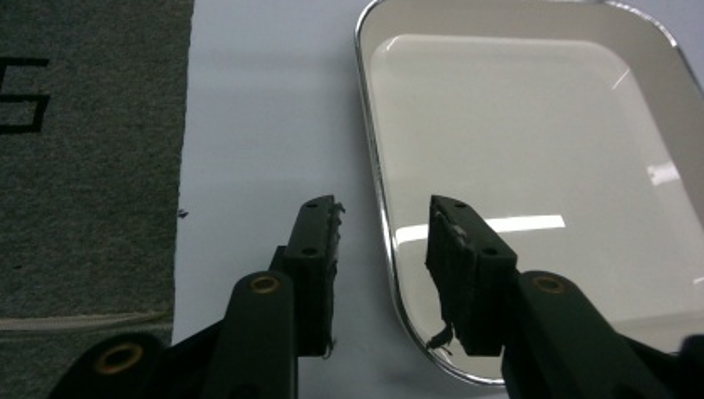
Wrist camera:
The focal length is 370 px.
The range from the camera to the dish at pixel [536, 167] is 160 millimeters.
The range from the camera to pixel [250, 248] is 135 millimeters.
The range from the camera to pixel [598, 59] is 191 millimeters.
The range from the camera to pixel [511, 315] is 69 millimeters.
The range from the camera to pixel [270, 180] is 145 millimeters.
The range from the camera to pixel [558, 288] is 66 millimeters.
